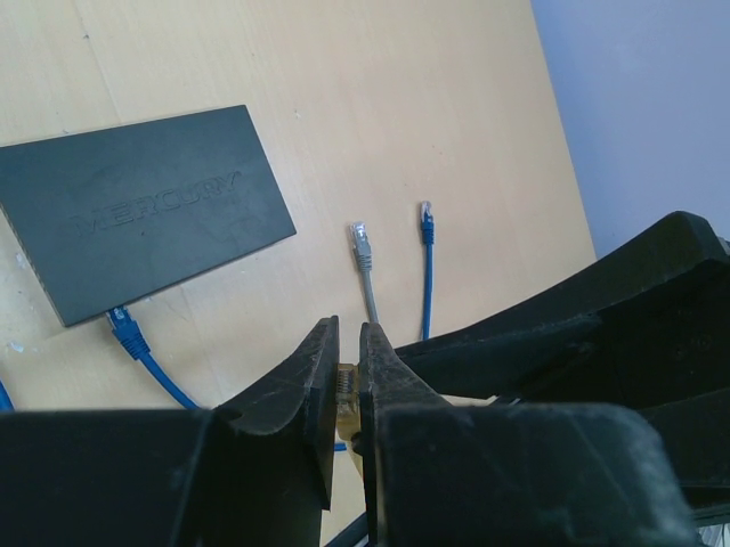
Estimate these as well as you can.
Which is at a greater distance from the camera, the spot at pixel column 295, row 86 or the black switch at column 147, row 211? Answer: the spot at pixel column 295, row 86
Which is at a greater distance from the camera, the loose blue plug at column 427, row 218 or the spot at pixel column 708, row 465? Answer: the loose blue plug at column 427, row 218
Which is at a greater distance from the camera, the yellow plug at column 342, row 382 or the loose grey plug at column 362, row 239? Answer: the loose grey plug
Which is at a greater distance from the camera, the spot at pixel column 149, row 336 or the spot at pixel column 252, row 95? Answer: the spot at pixel column 252, row 95
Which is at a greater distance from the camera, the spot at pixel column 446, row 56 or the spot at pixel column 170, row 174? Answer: the spot at pixel column 446, row 56
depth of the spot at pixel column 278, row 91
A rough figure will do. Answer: ~14 in
